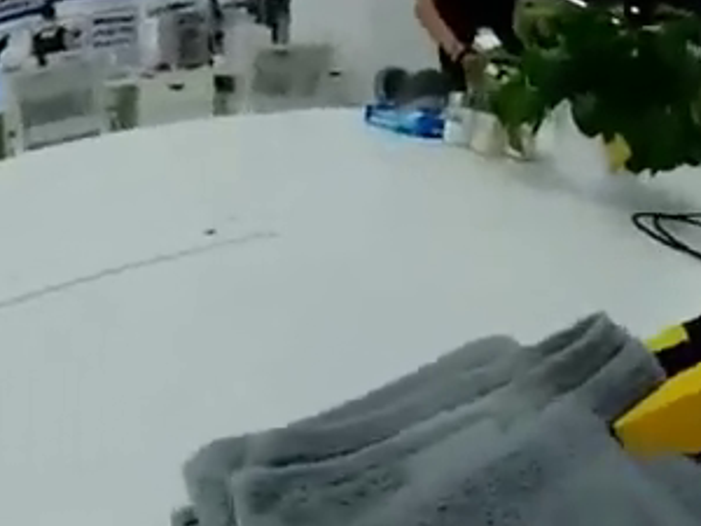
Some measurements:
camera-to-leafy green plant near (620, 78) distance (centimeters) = 51.9
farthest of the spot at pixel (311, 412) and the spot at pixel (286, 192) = spot at pixel (286, 192)
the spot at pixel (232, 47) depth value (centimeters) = 304.0
